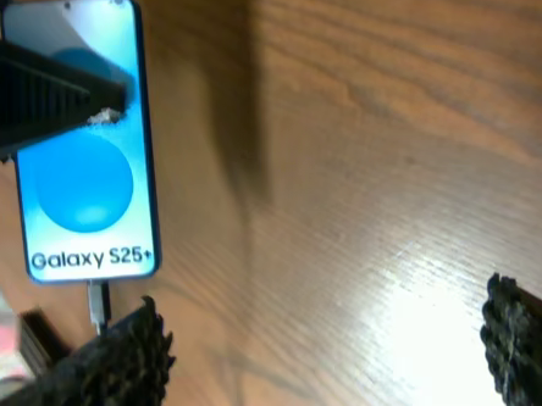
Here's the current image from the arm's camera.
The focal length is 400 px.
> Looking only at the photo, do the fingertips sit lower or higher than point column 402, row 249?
lower
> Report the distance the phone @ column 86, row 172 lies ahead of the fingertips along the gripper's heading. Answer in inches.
about 4.9in
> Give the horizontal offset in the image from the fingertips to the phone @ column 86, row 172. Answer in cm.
12.2cm left
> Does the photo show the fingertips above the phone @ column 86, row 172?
no
